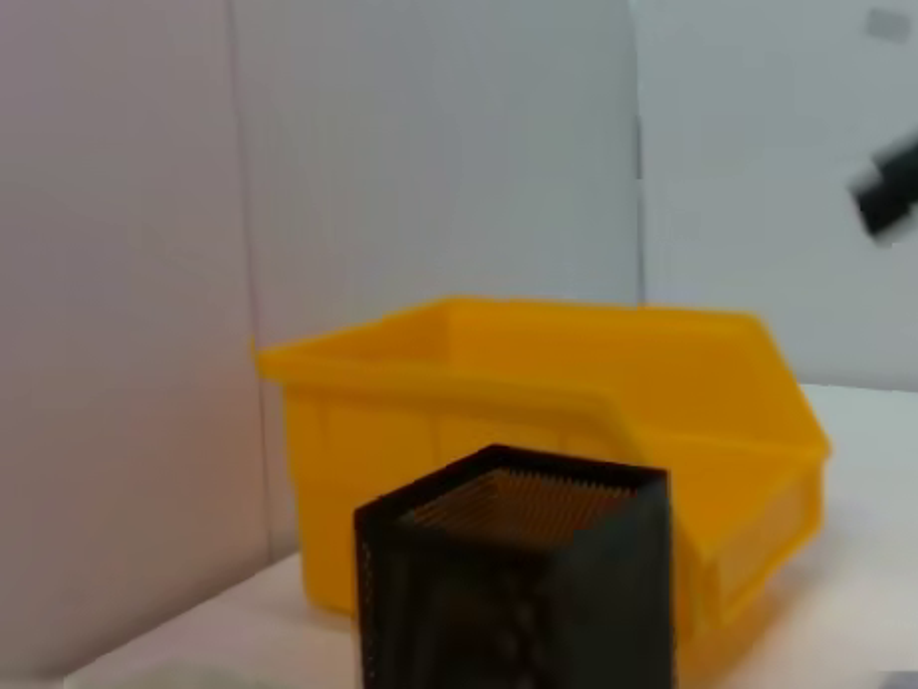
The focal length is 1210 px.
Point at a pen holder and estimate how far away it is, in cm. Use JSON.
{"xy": [514, 572], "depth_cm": 33.2}
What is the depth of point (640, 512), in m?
0.369
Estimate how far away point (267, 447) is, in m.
0.628
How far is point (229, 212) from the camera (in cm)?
60.0
